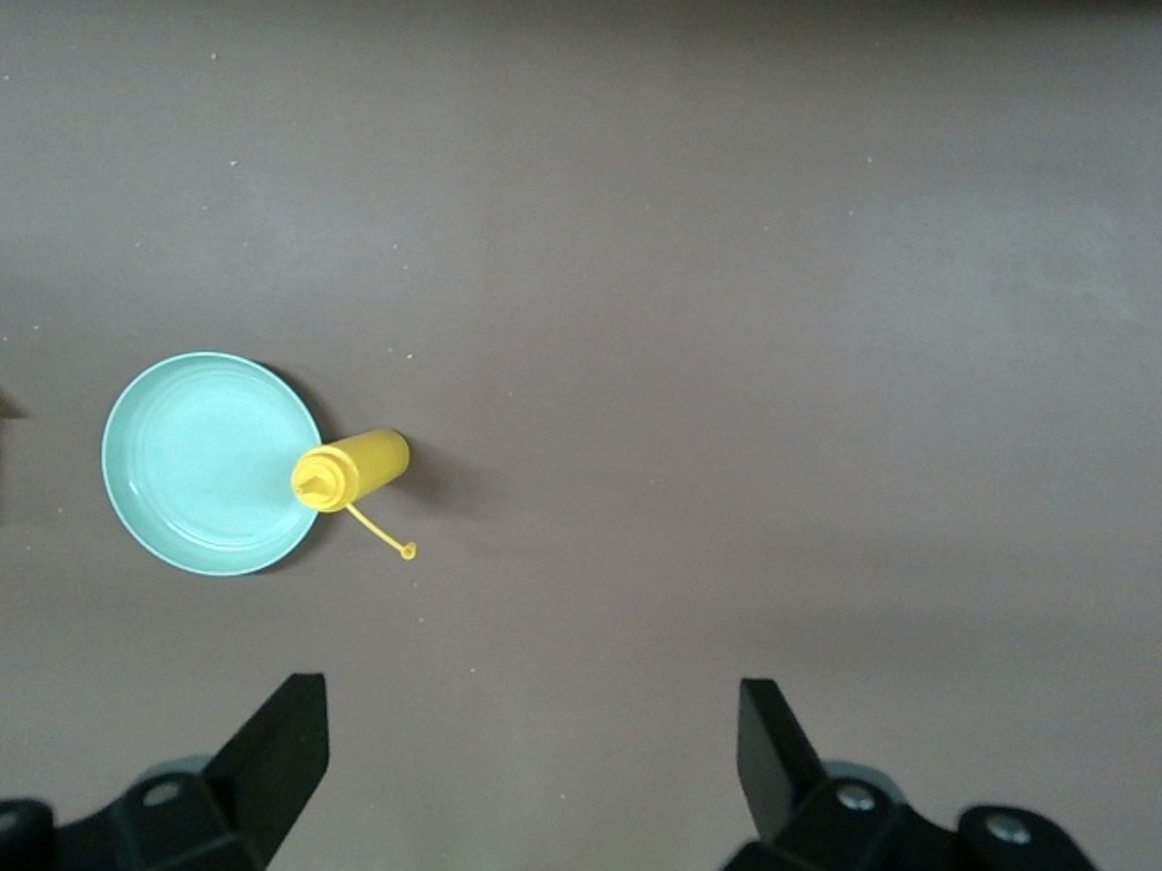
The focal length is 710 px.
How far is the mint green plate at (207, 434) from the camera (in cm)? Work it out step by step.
True size ≈ 19.5 cm
Edge pixels: (202, 572), (217, 355)
Apparent size = √((217 - 202)² + (572 - 355)²) = 218 px
Depth = focal length × true size / apparent size = 710 × 19.5 / 218 = 63.5 cm
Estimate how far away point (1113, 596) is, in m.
0.63
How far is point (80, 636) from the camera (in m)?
0.66
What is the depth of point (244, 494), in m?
0.63
